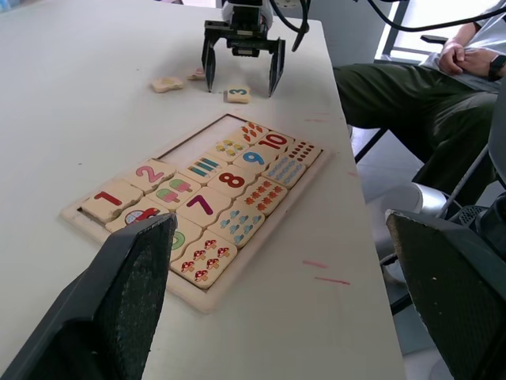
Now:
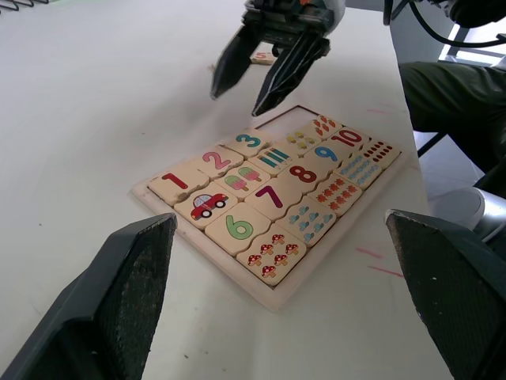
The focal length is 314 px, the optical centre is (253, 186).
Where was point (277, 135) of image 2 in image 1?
[206, 145]
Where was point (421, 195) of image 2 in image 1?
[342, 186]
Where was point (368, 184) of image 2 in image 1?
[293, 183]
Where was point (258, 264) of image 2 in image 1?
[190, 270]
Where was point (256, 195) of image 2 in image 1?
[187, 205]
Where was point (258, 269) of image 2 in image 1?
[191, 274]
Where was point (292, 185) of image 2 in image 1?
[221, 192]
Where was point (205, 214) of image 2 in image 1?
hidden
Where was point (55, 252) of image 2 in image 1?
out of view
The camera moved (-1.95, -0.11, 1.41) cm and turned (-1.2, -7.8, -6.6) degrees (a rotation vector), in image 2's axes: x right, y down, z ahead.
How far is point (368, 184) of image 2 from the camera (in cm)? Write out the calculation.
In image 1: (293, 183)
Lens distortion: small
Corrected for the turn = (293, 183) rotated by (1.2, 7.8, 6.6) degrees = (338, 184)
Shift in x = 338 - 368 = -30 px
Pixels from centre = 338 - 253 = 85 px
Depth = (focal length * move right - pixels from centre * move ahead) / shift = (314 * (-1.95) - 85 * 1.41) / (-30) = (-612.3 - 119.85) / (-30) = -732.15 / (-30) = 24.4 cm
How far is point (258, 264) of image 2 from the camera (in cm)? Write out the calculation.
In image 1: (190, 270)
Lens distortion: small
Corrected for the turn = (190, 270) rotated by (1.2, 7.8, 6.6) degrees = (225, 256)
Shift in x = 225 - 258 = -33 px
Pixels from centre = 225 - 253 = -28 px
Depth = (focal length * move right - pixels from centre * move ahead) / shift = (314 * (-1.95) - (-28) * 1.41) / (-33) = (-612.3 - (-39.48)) / (-33) = -572.82 / (-33) = 17.4 cm
